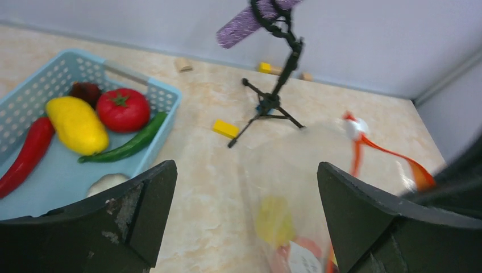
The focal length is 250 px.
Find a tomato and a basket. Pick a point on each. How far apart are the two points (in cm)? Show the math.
Tomato: at (123, 109), depth ≈ 39.7 cm
Basket: at (34, 96), depth ≈ 37.6 cm
Gap in the image plane ≈ 12.8 cm
Depth gap = 39.7 − 37.6 = 2.1 cm
Distance = √(gap in the image plane² + depth gap²) = √(12.8² + 2.1²) = 13.0 cm
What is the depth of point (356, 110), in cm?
68.2
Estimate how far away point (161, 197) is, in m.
0.125
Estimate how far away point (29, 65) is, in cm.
46.5
